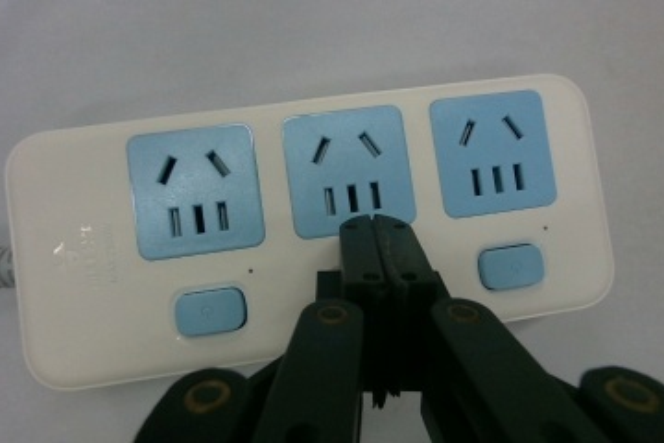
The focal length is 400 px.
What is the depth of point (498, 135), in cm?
11.8
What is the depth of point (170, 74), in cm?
14.2
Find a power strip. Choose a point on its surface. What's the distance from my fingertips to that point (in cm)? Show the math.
Where the fingertips would meet: at (373, 248), depth ≈ 11.4 cm
Power strip: at (177, 211), depth ≈ 11.1 cm
Ahead = object depth - fingertip depth = 11.1 - 11.4 = -0.3 cm
Right of the fingertips ≈ -5.4 cm
Down from the fingertips ≈ -1.0 cm
Total distance = √(ahead² + right² + down²) = √((-0.3)² + (-5.4)² + (-1.0)²) = 5.5 cm
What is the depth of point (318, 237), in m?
0.113
